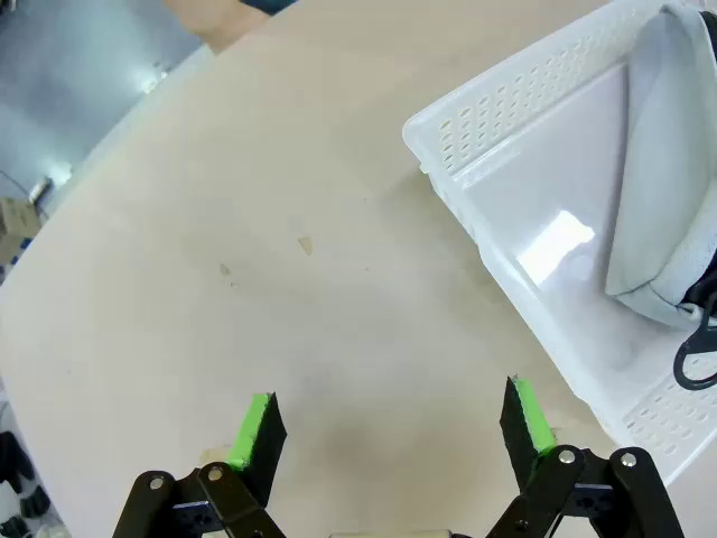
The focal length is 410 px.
how about pixel (x=35, y=303), is it farther than 20 cm from the camera
(Y/N) Y
For this photo, is pixel (x=214, y=146) or pixel (x=317, y=455) closer to the camera? The closer one is pixel (x=317, y=455).
Pixel (x=323, y=242) and pixel (x=489, y=72): which one is nearer to the camera? Pretty sure it's pixel (x=489, y=72).
How far is pixel (x=290, y=90) from where the picture was taken (centimeters)? 28.2 cm.
